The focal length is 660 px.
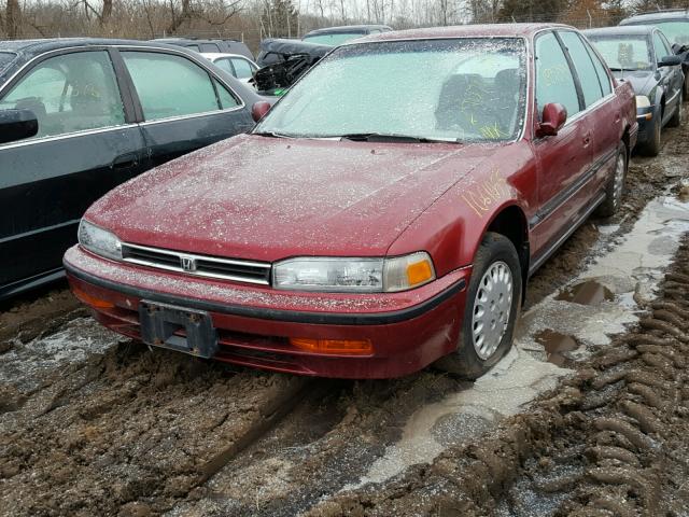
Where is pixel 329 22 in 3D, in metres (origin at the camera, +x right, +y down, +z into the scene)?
(-0.84, -13.62, 38.03)

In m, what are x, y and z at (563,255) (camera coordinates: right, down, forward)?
(1.58, -0.02, 4.76)

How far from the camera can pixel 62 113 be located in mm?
4074

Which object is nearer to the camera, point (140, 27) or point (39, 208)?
point (39, 208)

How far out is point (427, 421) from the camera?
2756 millimetres

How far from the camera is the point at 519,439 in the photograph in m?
2.59

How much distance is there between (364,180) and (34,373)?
190cm

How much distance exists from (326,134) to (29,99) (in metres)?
1.83

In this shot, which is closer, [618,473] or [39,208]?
[618,473]

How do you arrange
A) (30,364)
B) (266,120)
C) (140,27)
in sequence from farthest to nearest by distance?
(140,27)
(266,120)
(30,364)

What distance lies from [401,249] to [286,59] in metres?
9.08

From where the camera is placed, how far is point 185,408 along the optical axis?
281 cm

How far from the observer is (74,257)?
3.13 m

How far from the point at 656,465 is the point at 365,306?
1212mm

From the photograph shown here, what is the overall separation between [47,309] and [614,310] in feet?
11.0

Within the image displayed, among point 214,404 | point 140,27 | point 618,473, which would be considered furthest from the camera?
point 140,27

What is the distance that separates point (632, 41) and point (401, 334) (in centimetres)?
772

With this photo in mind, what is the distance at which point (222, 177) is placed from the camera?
10.4 ft

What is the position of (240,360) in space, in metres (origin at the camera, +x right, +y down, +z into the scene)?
(-0.43, 0.42, 2.71)

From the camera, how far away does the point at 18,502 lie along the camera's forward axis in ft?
7.57

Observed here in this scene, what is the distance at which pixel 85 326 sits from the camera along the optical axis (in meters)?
3.79

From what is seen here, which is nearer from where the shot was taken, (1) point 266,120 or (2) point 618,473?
(2) point 618,473

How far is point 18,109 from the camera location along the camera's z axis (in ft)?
12.1
